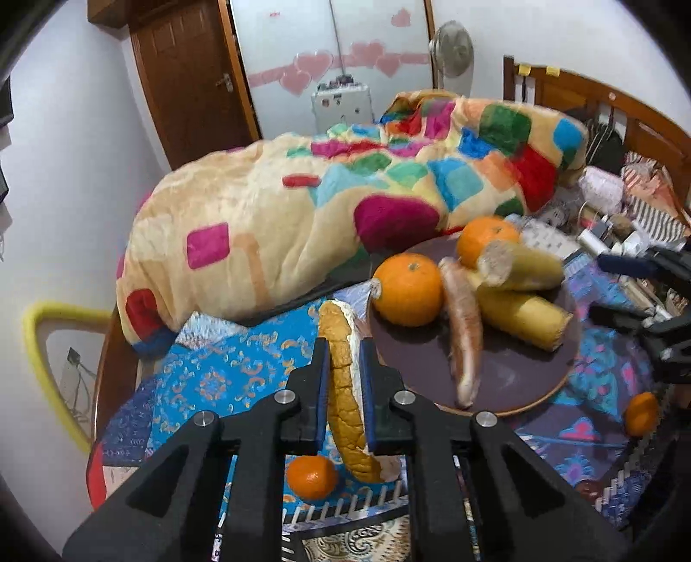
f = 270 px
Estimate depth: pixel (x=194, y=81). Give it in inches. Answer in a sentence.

Relative to the camera, pixel (x=194, y=81) sits at a depth of 61.5 in.

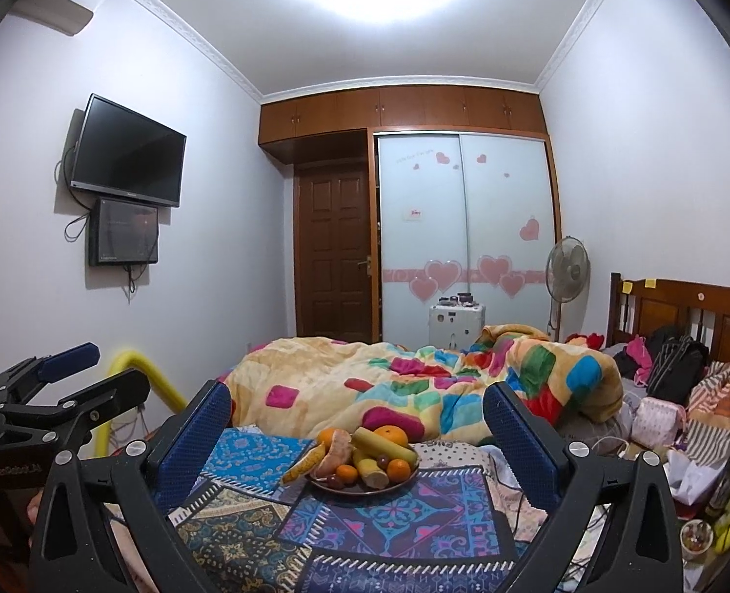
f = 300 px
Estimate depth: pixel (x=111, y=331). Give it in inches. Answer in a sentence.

Relative to the camera, pixel (x=111, y=331) sits at a depth of 40.0 in.

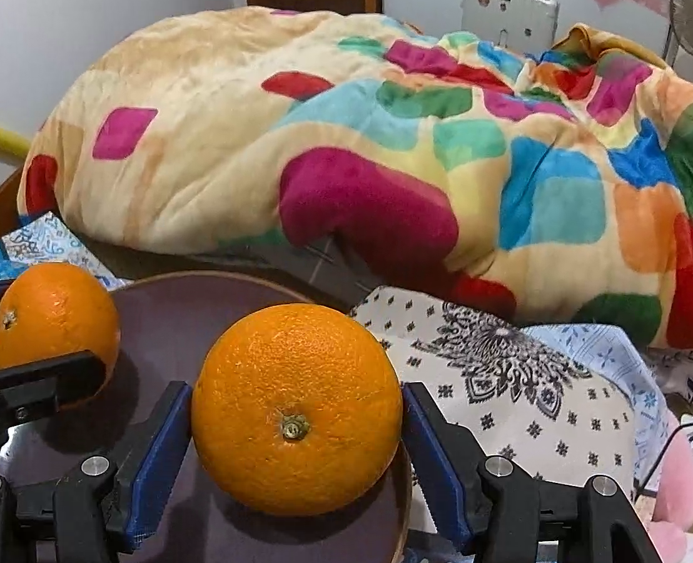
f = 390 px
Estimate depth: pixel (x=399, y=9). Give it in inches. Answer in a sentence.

Relative to the camera, pixel (x=399, y=9) sits at a depth of 58.2 in.

